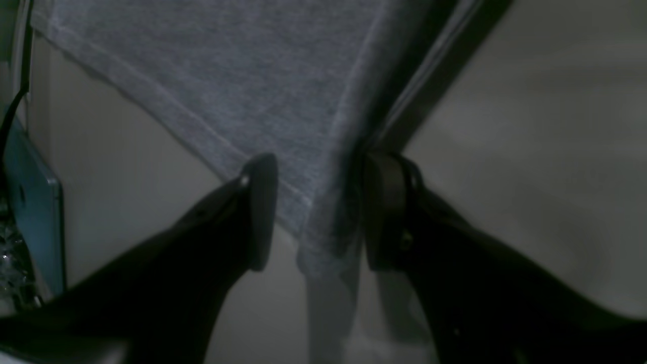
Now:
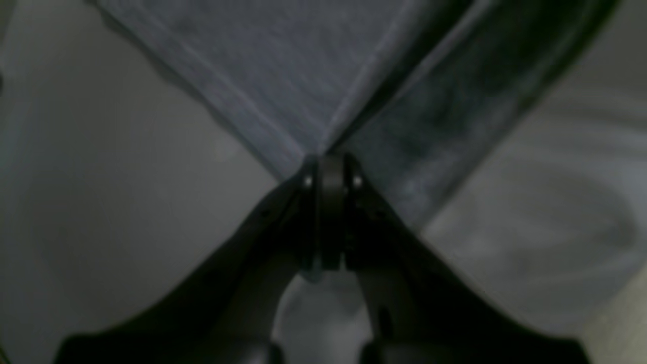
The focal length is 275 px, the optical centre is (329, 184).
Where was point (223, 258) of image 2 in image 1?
on the gripper
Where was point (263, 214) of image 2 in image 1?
on the gripper
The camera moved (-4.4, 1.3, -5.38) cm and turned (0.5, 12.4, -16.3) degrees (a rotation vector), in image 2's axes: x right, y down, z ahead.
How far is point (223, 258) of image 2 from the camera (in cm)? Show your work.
Same point in image 1: it moves with the camera, so can't triangulate
Depth ~ 6.6 cm
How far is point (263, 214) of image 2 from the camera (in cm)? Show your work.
Same point in image 1: it moves with the camera, so can't triangulate
Depth ~ 8.2 cm
